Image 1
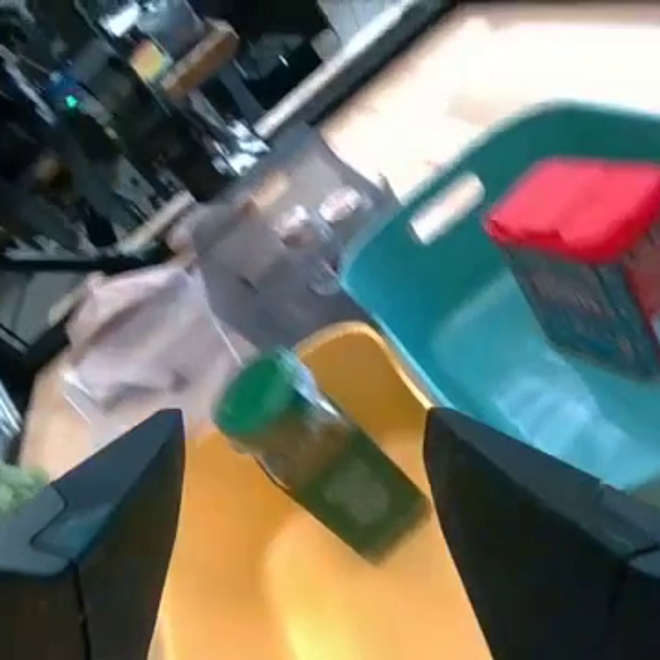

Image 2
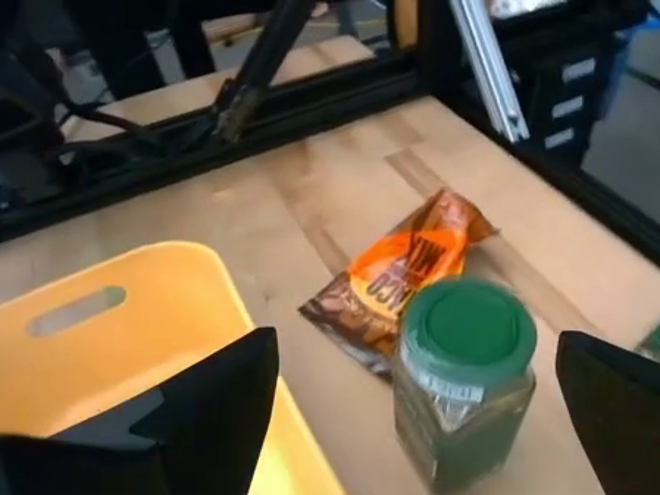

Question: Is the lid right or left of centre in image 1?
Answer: Right

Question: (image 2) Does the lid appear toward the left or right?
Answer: Right

